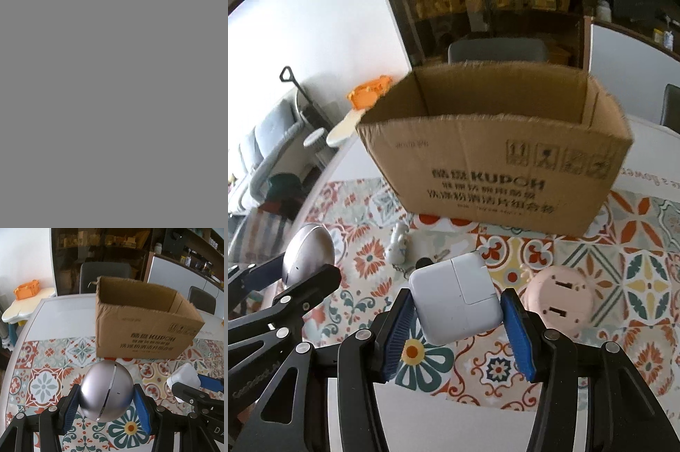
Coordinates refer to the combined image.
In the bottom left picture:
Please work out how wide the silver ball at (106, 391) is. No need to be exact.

5 cm

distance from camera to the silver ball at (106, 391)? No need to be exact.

9 cm

